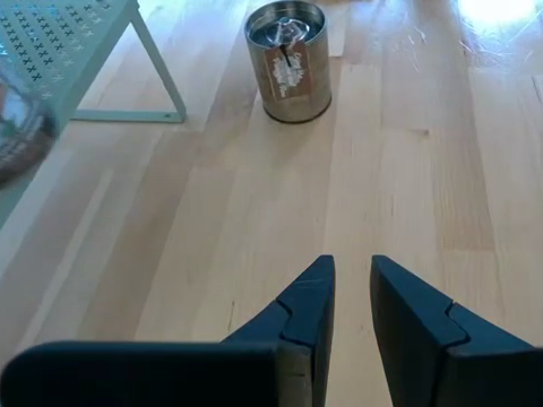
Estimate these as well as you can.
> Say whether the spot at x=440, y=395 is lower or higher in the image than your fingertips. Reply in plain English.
The spot at x=440, y=395 is lower in the image.
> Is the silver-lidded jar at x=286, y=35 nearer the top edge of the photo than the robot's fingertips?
Yes.
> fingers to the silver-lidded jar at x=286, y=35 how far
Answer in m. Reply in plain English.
Distance from the claw tips to the silver-lidded jar at x=286, y=35 is estimated at 0.270 meters.
